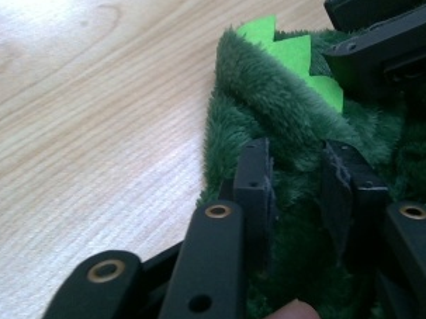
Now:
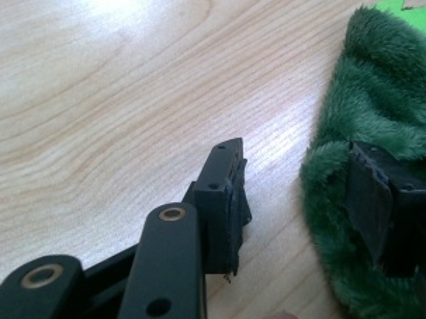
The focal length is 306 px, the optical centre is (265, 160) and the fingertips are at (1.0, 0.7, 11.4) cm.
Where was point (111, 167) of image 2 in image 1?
out of view
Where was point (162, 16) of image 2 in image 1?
[59, 26]
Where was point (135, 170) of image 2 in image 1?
[30, 208]
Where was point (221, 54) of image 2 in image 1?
[132, 69]
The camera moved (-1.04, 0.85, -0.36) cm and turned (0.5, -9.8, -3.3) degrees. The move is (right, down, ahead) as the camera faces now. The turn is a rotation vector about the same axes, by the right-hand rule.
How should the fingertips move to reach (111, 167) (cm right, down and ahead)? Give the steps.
In image 1: out of view, so can't triangulate
Estimated depth ≈ 10.8 cm
Right of the camera = (x - centre x) · depth / focal length = (111 - 265) · 10.8 / 306 = -5.4 cm
Down from the camera = (y - centre y) · depth / focal length = (167 - 160) · 10.8 / 306 = 0.2 cm
From the fingertips = (right, down, depth) - fingertips = (-5.4, 0.2, 10.8) - (1.0, 0.7, 11.4) = (-6.4, -0.5, -0.6) cm
Between the fingers? no
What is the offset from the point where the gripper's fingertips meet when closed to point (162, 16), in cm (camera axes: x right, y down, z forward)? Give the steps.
In image 1: (59, 26)
Lens distortion: small
Corrected for the turn = (59, 26) rotated by (-0.5, 9.8, 3.3) degrees = (135, 32)
Shift in x = 135 - 162 = -27 px
Pixels from centre = 135 - 265 = -130 px
Depth = (focal length · move right - pixels from centre · move ahead) / shift = (306 · (-1.04) - (-130) · (-0.36)) / (-27) = (-318.24 - 46.8) / (-27) = -365.04 / (-27) = 13.5 cm
Right of the camera = (x - centre x) · depth / focal length = (162 - 265) · 13.5 / 306 = -4.5 cm
Down from the camera = (y - centre y) · depth / focal length = (16 - 160) · 13.5 / 306 = -6.4 cm
From the fingertips = (right, down, depth) - fingertips = (-4.5, -6.4, 13.5) - (1.0, 0.7, 11.4) = (-5.5, -7.1, 2.1) cm
Between the fingers? no
